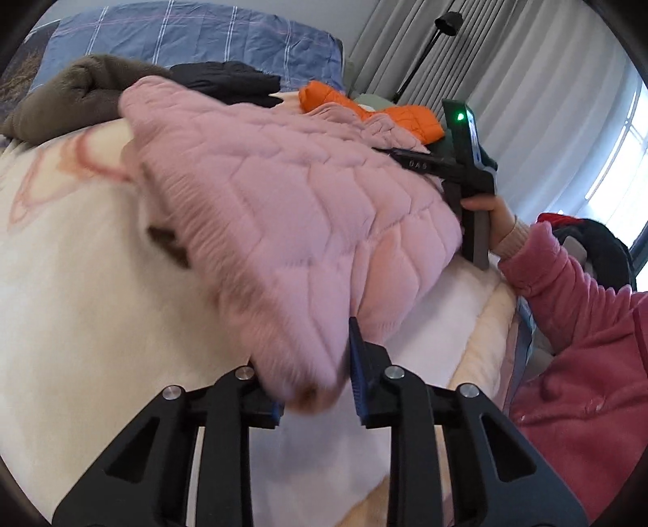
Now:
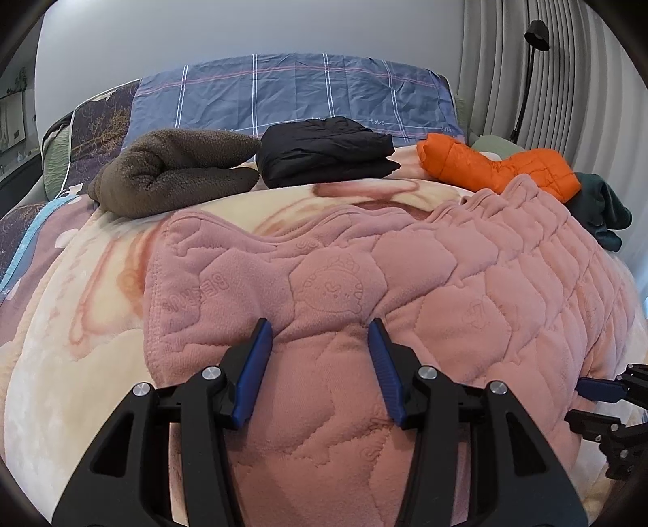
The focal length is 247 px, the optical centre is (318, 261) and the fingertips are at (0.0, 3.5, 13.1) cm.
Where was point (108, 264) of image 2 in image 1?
[42, 163]
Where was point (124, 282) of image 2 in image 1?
[65, 165]
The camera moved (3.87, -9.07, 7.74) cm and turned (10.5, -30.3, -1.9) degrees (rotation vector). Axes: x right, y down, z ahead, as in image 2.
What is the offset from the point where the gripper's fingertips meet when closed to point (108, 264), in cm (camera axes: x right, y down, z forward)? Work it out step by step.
Same point in image 1: (42, 163)
Lens distortion: too large to triangulate
Depth by eye: about 21.7 cm
Right of the camera: about -25.4 cm
Down from the camera: about 0.5 cm
From the fingertips = (right, down, depth) - fingertips = (-25.4, 0.5, 21.7) - (0.0, 3.5, 13.1) = (-25.4, -3.0, 8.6) cm
Between the fingers? no
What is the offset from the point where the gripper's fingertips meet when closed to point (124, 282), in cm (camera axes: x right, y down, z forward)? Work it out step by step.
Same point in image 1: (65, 165)
Lens distortion: too large to triangulate
Depth by eye: about 19.2 cm
Right of the camera: about -19.6 cm
Down from the camera: about 2.1 cm
From the fingertips = (right, down, depth) - fingertips = (-19.6, 2.1, 19.2) - (0.0, 3.5, 13.1) = (-19.6, -1.4, 6.1) cm
Between the fingers? no
